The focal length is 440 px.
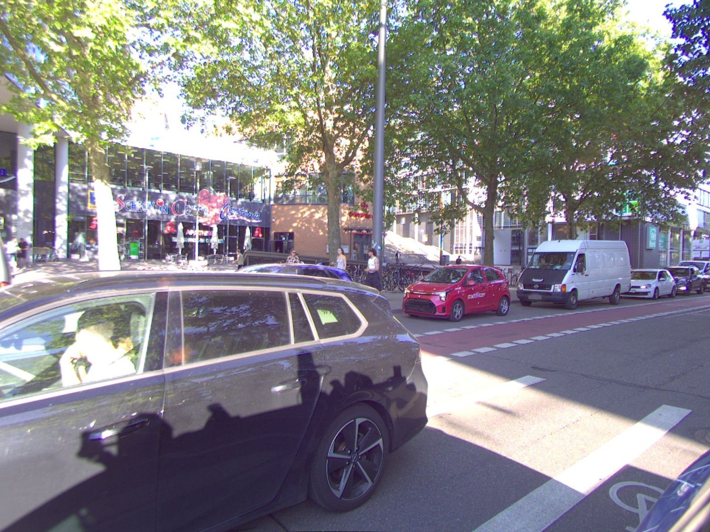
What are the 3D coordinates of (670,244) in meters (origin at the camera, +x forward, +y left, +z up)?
(61.35, -42.41, 2.86)

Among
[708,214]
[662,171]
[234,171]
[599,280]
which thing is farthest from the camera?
[708,214]

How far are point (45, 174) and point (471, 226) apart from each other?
58357mm

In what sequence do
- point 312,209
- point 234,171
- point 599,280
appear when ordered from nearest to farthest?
point 599,280
point 312,209
point 234,171

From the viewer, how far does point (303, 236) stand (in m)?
45.0

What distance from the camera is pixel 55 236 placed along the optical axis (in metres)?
33.0

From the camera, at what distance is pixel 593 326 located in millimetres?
10784

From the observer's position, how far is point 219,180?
52569mm

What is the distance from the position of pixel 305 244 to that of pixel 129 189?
1698 cm

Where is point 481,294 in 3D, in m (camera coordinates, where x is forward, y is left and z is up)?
(12.37, -3.48, -0.76)

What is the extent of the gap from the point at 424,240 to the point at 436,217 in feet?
154

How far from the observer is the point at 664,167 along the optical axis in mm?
27825

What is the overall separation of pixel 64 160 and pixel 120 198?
4.98 m

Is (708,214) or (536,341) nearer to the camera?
(536,341)

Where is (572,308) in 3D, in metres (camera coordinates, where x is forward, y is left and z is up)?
(15.42, -7.41, -1.39)

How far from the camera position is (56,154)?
1293 inches

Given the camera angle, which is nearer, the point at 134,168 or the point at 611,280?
the point at 611,280

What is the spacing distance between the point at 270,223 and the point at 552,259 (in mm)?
33407

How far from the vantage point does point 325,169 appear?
18.7m

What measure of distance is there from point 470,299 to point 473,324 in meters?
1.36

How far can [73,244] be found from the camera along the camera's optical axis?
3468cm

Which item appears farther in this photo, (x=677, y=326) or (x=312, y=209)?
(x=312, y=209)

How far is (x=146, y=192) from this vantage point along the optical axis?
37195 mm
